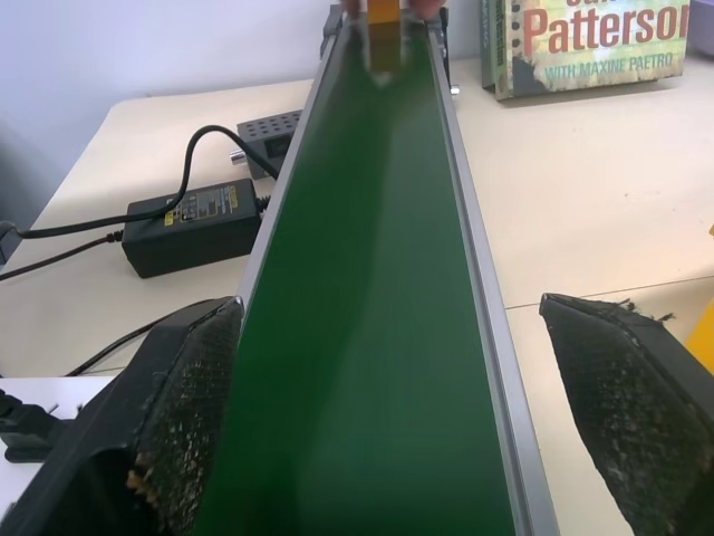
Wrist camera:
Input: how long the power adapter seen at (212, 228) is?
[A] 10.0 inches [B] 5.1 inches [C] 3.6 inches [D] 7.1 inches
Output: [C] 3.6 inches
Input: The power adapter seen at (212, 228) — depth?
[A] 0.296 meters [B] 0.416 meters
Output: [A] 0.296 meters
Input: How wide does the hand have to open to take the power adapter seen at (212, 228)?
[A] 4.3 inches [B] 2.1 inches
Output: [B] 2.1 inches
